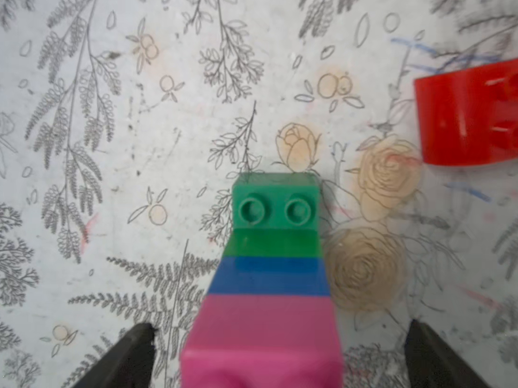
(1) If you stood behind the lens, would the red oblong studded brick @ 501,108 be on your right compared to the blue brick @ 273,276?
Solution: Yes
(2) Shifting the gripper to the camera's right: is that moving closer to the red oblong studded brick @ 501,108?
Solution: Yes
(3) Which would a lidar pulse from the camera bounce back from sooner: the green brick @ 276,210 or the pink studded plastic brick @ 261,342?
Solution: The pink studded plastic brick
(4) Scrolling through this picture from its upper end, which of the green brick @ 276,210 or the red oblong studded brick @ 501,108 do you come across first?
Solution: The red oblong studded brick
